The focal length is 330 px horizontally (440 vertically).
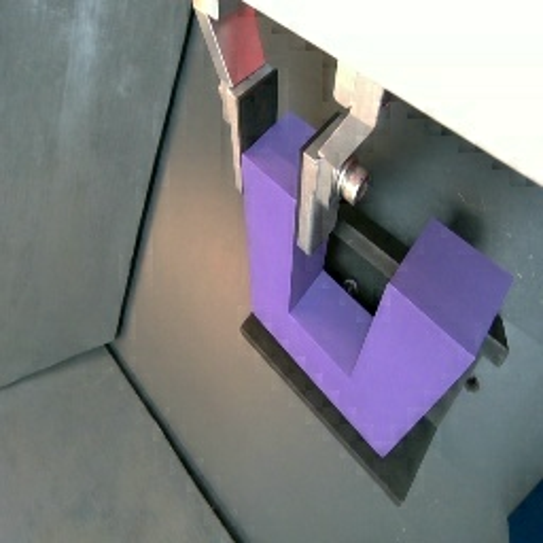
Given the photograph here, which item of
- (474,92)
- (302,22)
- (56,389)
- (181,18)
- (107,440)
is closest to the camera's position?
(474,92)

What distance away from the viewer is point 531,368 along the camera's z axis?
167mm

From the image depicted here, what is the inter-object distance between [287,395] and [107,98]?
0.763 ft

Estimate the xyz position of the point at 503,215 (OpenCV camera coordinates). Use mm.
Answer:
(122, -21, 168)

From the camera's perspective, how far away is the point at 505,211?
0.549 ft

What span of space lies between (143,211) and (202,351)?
11.9 cm

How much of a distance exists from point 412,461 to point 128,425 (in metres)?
0.27

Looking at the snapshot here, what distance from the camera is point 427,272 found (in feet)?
0.36

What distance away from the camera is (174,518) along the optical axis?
293 millimetres

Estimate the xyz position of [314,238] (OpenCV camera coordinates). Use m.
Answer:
(0.020, -0.010, 0.132)

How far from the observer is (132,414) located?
1.095ft

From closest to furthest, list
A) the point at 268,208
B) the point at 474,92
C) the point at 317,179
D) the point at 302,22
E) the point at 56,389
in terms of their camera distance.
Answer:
the point at 474,92
the point at 302,22
the point at 317,179
the point at 268,208
the point at 56,389

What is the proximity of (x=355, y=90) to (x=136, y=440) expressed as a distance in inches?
12.45

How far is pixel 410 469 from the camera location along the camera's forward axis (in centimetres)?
17.8

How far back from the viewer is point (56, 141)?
0.916 feet

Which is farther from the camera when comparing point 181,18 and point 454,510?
point 181,18

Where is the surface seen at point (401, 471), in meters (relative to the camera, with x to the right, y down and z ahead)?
(0.074, 0.082, 0.178)

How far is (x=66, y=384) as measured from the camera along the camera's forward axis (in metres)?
0.35

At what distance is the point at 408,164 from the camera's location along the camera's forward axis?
19.0 cm

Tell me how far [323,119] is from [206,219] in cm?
11.4

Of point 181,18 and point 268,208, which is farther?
point 181,18

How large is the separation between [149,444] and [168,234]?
0.15m

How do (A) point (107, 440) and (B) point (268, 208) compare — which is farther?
(A) point (107, 440)
